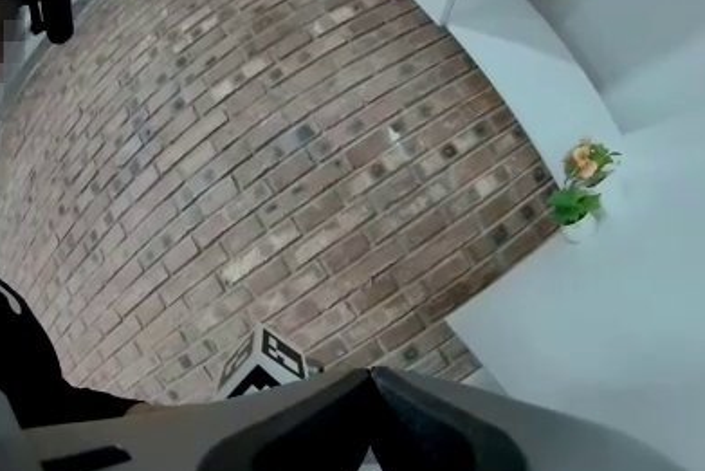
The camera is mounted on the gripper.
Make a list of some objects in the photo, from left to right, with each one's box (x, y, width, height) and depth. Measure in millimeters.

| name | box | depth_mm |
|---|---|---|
| white cube with black markers | [215, 325, 101, 76] | 199 |
| potted artificial flower | [548, 180, 52, 64] | 392 |

